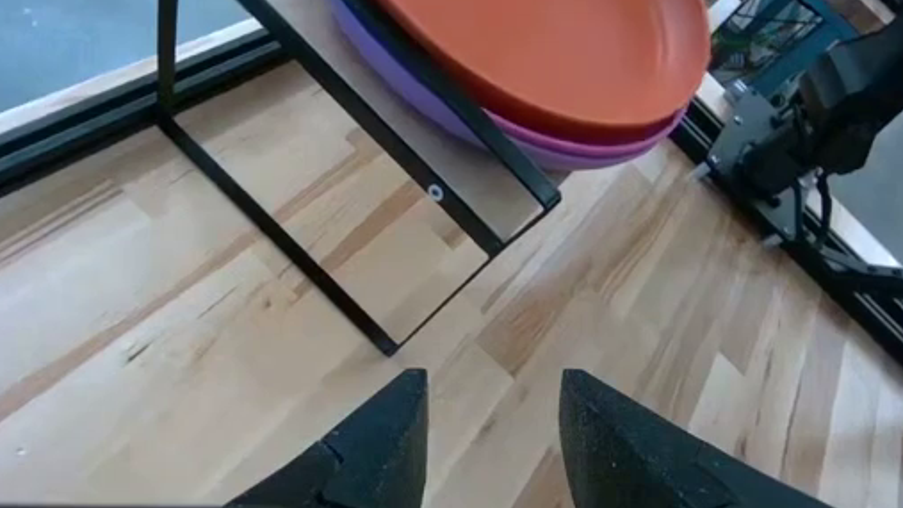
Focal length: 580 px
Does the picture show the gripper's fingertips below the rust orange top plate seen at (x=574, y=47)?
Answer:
Yes.
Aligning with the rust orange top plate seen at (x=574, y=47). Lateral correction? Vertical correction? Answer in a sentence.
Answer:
Correction is 1.8 in right and 2.8 in up.
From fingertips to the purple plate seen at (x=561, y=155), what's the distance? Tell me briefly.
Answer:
Around 6.0 in to the purple plate seen at (x=561, y=155).
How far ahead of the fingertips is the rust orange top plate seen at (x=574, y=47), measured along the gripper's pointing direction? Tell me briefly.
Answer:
Around 7.3 in forward.
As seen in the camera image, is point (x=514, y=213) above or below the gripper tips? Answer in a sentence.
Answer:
In the camera image, point (x=514, y=213) is above the gripper tips.
